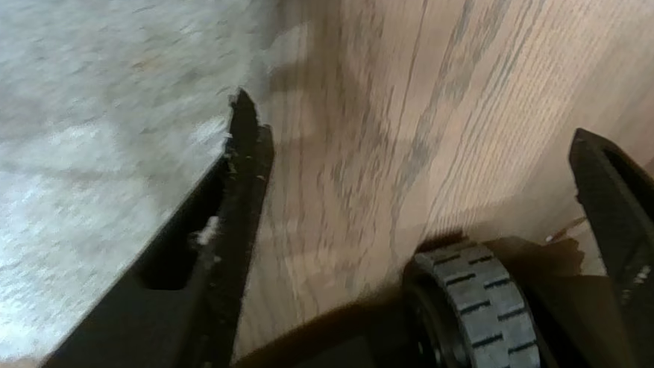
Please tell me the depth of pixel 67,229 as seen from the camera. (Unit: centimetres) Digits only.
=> 28.1
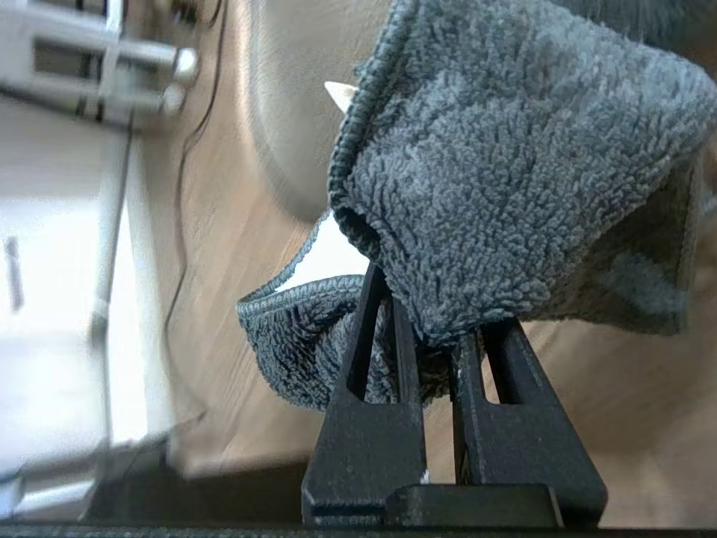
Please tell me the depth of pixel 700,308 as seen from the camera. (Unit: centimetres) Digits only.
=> 20.3
